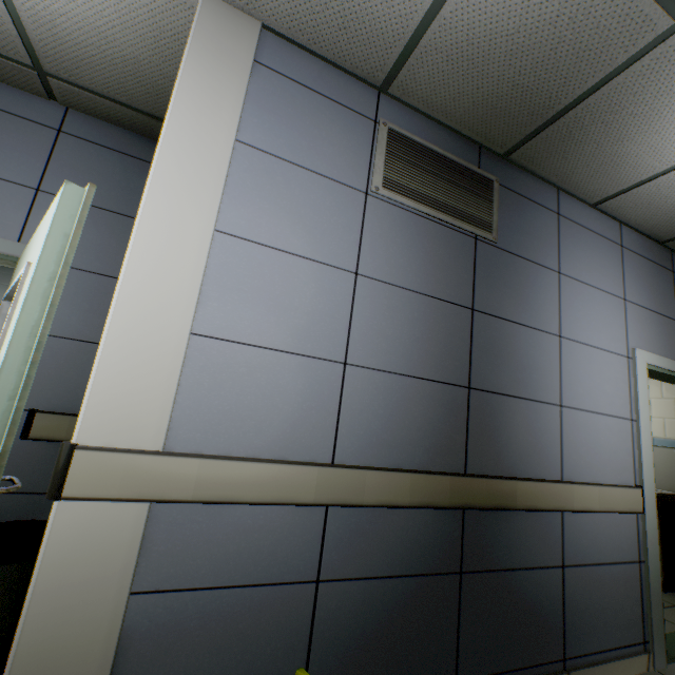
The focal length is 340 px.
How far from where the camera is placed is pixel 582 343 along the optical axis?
249 centimetres

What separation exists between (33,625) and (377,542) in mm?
1288

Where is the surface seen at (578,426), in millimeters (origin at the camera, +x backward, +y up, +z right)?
(-2334, -616, 1667)

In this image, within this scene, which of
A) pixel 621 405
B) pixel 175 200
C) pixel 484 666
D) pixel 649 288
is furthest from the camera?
pixel 649 288

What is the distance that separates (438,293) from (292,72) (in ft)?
4.79

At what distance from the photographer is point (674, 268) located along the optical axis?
3.23 metres

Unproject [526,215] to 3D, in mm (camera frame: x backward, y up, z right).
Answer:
(-2451, 885, 1375)

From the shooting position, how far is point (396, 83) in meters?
1.98

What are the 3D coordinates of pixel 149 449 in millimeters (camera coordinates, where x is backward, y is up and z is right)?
(-1281, -426, -715)

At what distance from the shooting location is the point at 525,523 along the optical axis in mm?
2014

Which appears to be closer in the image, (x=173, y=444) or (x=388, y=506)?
(x=173, y=444)

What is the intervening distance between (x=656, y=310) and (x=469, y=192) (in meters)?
2.20

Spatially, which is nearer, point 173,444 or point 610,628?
point 173,444

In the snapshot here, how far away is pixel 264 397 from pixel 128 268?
760 millimetres

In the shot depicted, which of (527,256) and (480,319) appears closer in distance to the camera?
(480,319)

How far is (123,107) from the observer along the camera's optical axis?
2.43 meters

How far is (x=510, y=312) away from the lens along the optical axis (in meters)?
2.23

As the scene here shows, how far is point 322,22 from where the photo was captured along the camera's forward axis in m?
1.72

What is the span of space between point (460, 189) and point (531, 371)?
1284 millimetres

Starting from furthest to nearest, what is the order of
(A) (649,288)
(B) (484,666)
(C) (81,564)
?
(A) (649,288), (B) (484,666), (C) (81,564)

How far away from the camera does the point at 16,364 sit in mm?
1085

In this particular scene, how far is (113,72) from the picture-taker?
7.06ft

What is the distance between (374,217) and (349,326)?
66 centimetres
